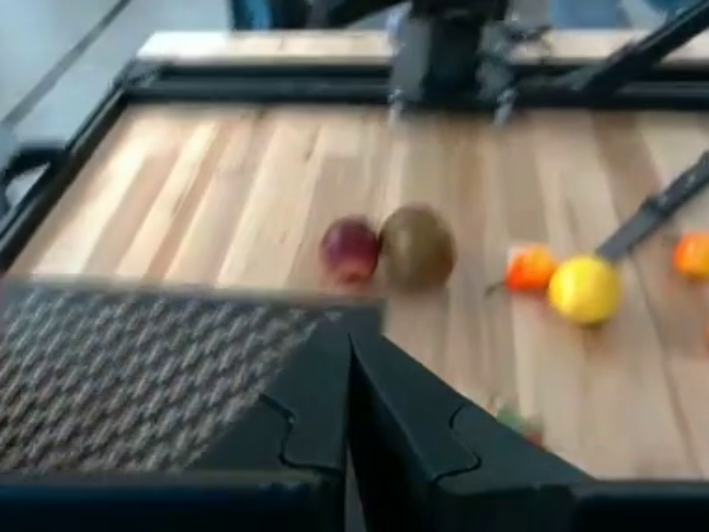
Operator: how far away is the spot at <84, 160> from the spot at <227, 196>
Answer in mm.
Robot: 175 millimeters
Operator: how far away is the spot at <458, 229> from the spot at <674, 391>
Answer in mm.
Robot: 195 millimeters
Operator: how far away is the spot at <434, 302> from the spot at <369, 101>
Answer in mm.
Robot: 294 millimeters
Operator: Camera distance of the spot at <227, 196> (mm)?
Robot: 555 millimeters
